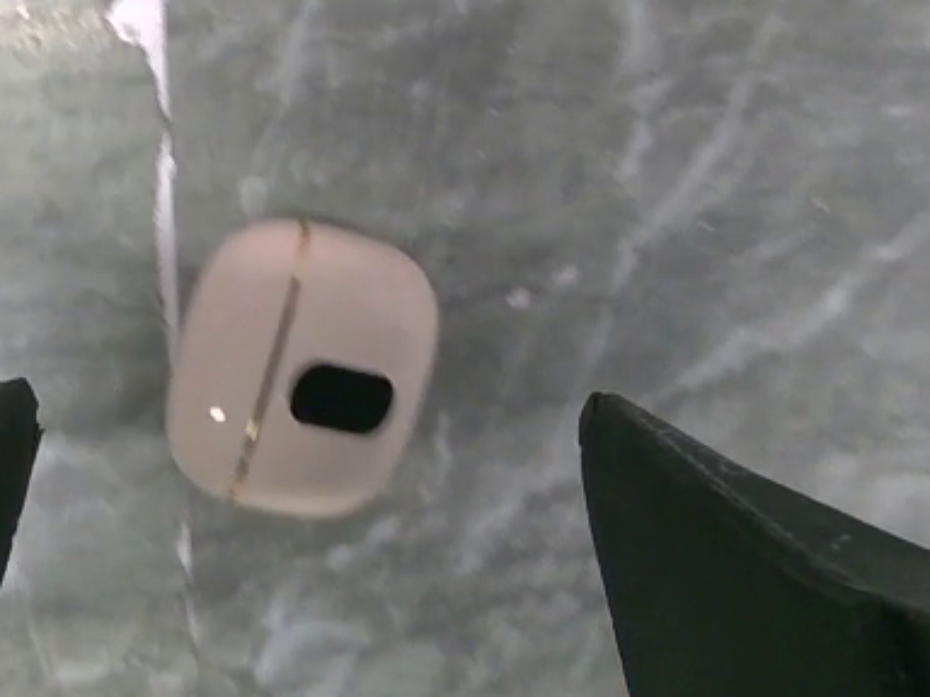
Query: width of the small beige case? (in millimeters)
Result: 45 millimetres
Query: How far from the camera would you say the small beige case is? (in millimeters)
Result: 162 millimetres
